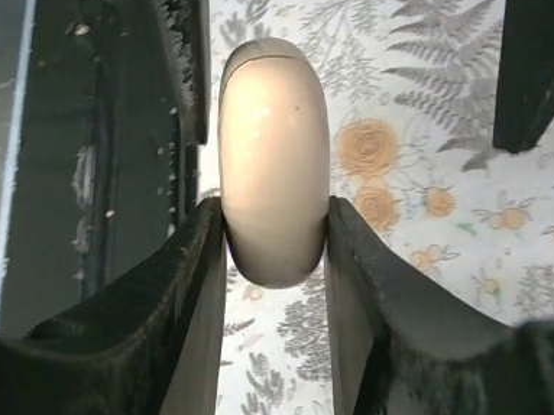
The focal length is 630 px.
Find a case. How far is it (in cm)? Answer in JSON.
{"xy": [274, 151], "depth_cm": 12.1}
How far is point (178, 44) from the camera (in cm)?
13.0
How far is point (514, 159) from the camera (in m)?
0.386
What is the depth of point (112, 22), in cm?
47.9
